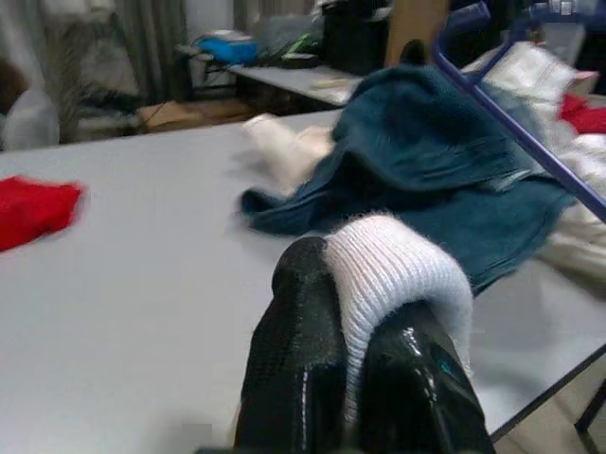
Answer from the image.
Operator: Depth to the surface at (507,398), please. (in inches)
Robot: about 10.2 inches
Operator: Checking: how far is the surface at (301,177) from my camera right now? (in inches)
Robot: about 20.0 inches
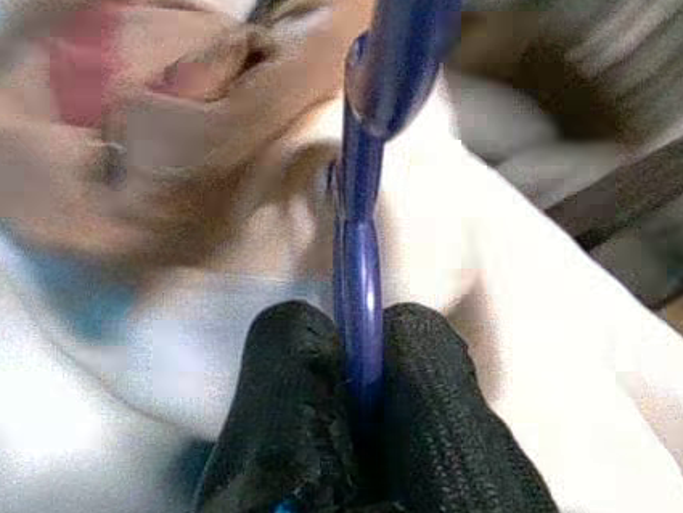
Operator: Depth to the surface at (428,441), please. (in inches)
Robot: about 2.6 inches
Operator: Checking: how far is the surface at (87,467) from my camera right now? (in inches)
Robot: about 10.7 inches
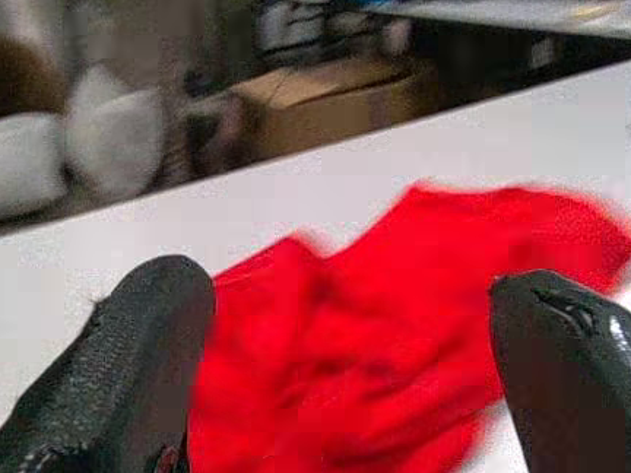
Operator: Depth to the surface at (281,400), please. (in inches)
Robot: about 10.0 inches
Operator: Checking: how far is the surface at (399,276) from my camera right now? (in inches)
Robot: about 14.2 inches
